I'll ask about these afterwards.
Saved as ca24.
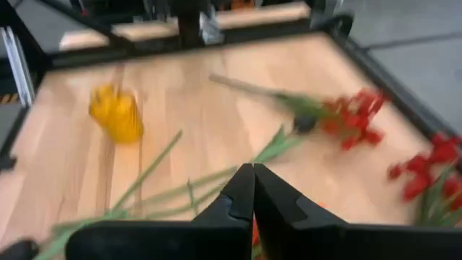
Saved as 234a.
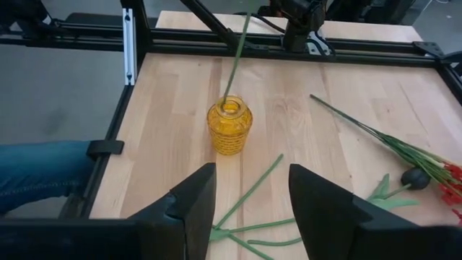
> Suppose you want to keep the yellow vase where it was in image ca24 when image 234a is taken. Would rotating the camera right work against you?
no
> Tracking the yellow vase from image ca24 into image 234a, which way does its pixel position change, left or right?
right
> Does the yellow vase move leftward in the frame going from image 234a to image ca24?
yes
